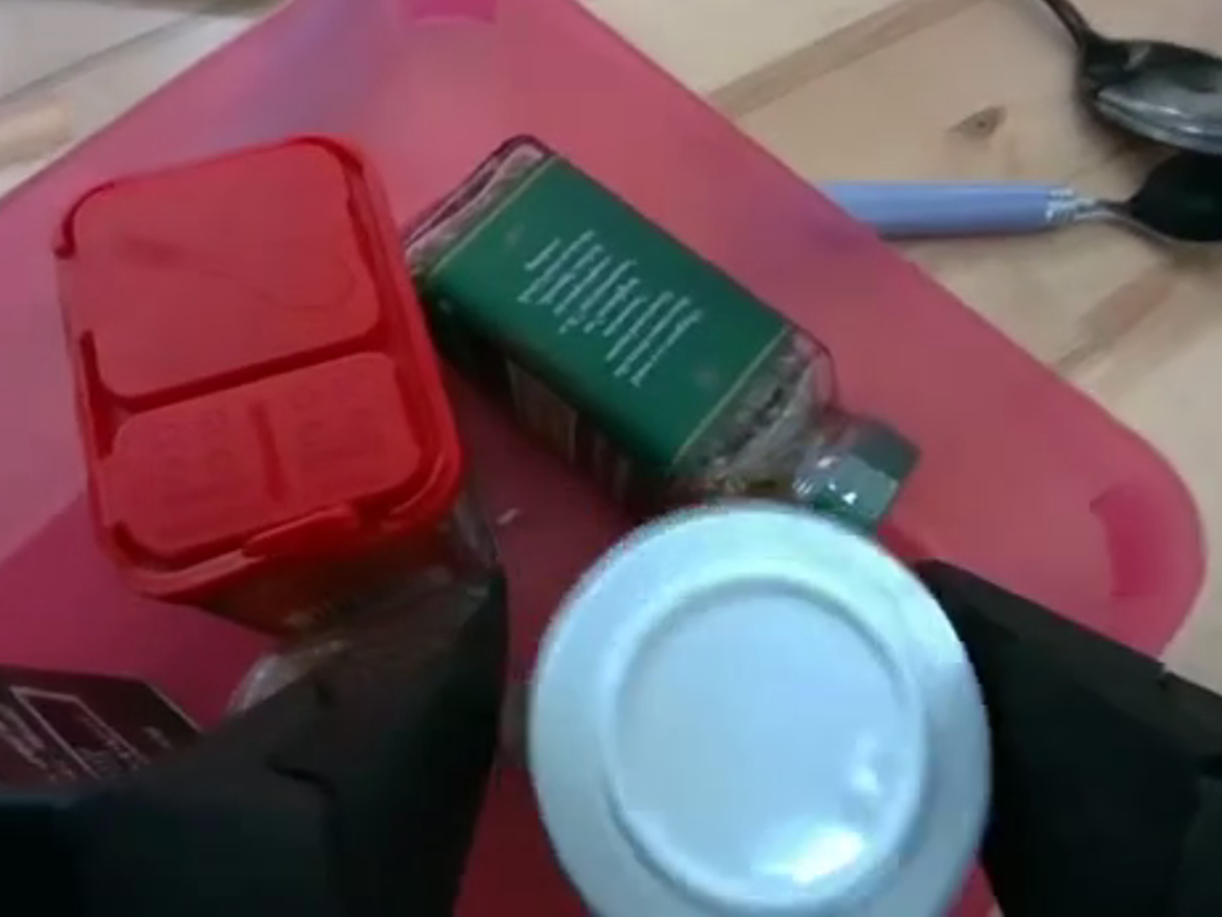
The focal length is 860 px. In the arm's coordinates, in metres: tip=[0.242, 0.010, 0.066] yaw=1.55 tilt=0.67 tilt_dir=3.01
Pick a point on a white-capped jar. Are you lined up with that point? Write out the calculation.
White-capped jar: at (756, 719)
Spot straight below the gripper: (709, 597)
Error right in the picture ≈ -0.001 m
Error up in the picture ≈ -0.016 m
Picture right, in the arm's axes = (cos(yaw), sin(yaw)) = (cos(1.55), sin(1.55)) = (0.021, 1.000)
Picture up, in the arm's axes = (-sin(yaw), cos(yaw)) = (-1.000, 0.021)
Move = error right × picture right + error up × picture up = -0.001 × (0.021, 1.000) + (-0.016) × (-1.000, 0.021) = (0.016, -0.001) m
New position = tip + move = (0.242, 0.010) + (0.016, -0.001) = (0.258, 0.009) m
Distance to move = √(0.016² + (-0.001)²) = 0.016 m
Lined up (within 0.02 m)? 0.016 < 0.02, so yes
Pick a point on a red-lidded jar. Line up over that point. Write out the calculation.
Red-lidded jar: at (255, 361)
Spot straight below the gripper: (709, 597)
Error right in the picture ≈ -0.060 m
Error up in the picture ≈ 0.030 m
Picture right, in the arm's axes = (cos(yaw), sin(yaw)) = (cos(1.55), sin(1.55)) = (0.021, 1.000)
Picture up, in the arm's axes = (-sin(yaw), cos(yaw)) = (-1.000, 0.021)
Move = error right × picture right + error up × picture up = -0.060 × (0.021, 1.000) + 0.030 × (-1.000, 0.021) = (-0.031, -0.059) m
New position = tip + move = (0.242, 0.010) + (-0.031, -0.059) = (0.211, -0.049) m
Distance to move = √((-0.031)² + (-0.059)²) = 0.067 m
Lined up to begin with (within 0.02 m)? 0.067 ≥ 0.02, so no
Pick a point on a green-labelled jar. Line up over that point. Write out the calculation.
Green-labelled jar: at (624, 322)
Spot straight below the gripper: (709, 597)
Error right in the picture ≈ -0.008 m
Error up in the picture ≈ 0.058 m
Picture right, in the arm's axes = (cos(yaw), sin(yaw)) = (cos(1.55), sin(1.55)) = (0.021, 1.000)
Picture up, in the arm's axes = (-sin(yaw), cos(yaw)) = (-1.000, 0.021)
Move = error right × picture right + error up × picture up = -0.008 × (0.021, 1.000) + 0.058 × (-1.000, 0.021) = (-0.058, -0.007) m
New position = tip + move = (0.242, 0.010) + (-0.058, -0.007) = (0.184, 0.003) m
Distance to move = √((-0.058)² + (-0.007)²) = 0.058 m
Lined up to begin with (within 0.02 m)? 0.058 ≥ 0.02, so no
